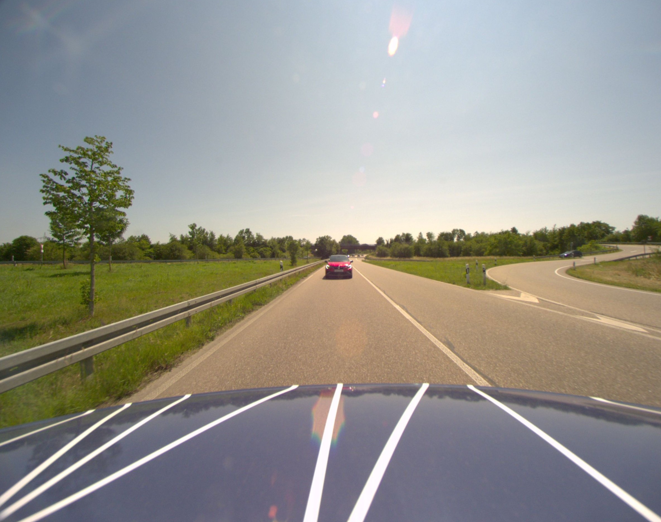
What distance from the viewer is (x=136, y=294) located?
1130cm

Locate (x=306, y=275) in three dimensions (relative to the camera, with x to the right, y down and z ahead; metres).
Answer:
(-1.72, 1.09, 18.91)

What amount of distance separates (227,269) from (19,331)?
665 inches

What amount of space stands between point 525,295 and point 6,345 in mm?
14651

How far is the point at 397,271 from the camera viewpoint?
23813mm

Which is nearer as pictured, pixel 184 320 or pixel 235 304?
pixel 184 320

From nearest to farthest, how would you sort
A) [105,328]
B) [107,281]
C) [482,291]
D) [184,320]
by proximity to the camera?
[184,320]
[105,328]
[482,291]
[107,281]

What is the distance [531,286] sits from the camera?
12.2 metres

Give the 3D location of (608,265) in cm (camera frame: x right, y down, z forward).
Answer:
(3618, 55, 3143)

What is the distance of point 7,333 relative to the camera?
6288mm

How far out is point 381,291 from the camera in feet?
36.5

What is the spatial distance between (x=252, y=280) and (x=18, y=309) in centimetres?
1068

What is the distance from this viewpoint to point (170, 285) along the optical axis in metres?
13.6

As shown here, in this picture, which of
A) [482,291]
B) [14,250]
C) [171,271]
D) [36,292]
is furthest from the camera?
[14,250]

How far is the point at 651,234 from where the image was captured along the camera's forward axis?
69.0 meters

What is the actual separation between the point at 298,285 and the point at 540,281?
14784 millimetres

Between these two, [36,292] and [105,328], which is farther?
[36,292]

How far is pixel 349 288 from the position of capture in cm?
1251

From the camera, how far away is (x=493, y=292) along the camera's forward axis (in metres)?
10.2

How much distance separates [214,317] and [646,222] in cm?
11953

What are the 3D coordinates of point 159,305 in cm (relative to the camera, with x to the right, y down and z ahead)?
(-626, 162, 961)

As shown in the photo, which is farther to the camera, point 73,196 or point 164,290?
point 164,290

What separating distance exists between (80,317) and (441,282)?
571 inches
